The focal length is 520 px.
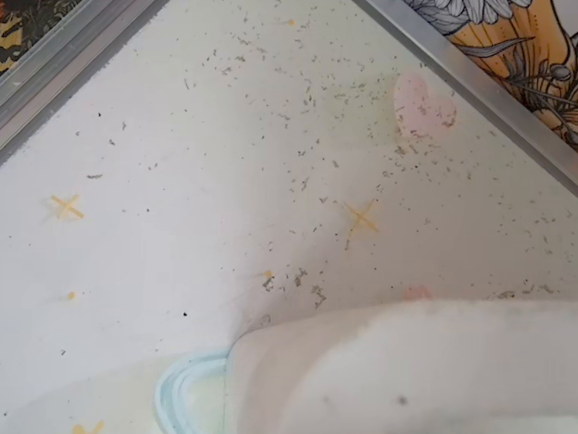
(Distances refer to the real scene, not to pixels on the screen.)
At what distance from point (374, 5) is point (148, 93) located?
0.187 m

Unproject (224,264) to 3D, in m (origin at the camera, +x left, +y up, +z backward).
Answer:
(0.042, -0.029, -0.343)

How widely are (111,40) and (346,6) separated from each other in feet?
0.585

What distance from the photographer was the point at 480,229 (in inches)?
14.46

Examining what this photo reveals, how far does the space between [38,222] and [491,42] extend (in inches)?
13.52

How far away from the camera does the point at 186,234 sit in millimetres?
346

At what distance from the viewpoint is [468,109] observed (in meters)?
0.390

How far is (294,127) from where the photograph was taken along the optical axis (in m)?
0.372

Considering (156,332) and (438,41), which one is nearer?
(156,332)

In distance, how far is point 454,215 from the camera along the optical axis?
14.48 inches

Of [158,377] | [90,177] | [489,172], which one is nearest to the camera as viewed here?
[158,377]

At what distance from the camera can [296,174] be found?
1.192 feet

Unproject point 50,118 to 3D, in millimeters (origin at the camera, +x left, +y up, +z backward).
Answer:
(163, 63, -359)

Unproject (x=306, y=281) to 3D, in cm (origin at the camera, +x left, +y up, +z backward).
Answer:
(-1.2, -4.0, -34.6)

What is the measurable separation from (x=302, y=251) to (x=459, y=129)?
0.149 m

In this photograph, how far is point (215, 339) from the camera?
1.087ft

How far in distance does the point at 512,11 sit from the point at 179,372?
32.1 cm

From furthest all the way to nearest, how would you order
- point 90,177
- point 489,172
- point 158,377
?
point 489,172, point 90,177, point 158,377

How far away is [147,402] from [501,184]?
0.923ft

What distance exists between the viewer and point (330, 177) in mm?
365

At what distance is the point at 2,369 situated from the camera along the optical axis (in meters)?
0.318

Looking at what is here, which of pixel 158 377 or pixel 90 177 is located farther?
pixel 90 177

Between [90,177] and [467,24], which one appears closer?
[90,177]
